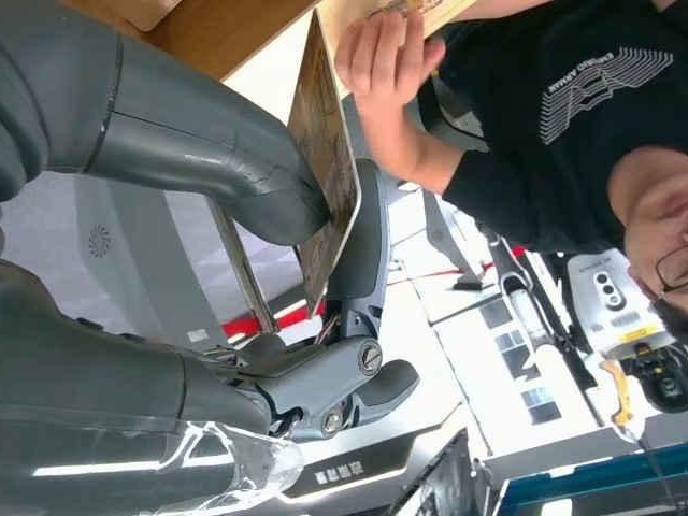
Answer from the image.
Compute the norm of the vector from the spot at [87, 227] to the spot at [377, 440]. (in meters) About 5.065 m
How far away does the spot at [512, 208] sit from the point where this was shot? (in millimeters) About 787 mm
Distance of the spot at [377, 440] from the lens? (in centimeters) About 563.7 cm
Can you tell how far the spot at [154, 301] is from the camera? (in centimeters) About 117.2 cm
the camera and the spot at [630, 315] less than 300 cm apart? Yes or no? Yes
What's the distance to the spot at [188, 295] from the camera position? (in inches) About 50.0 in
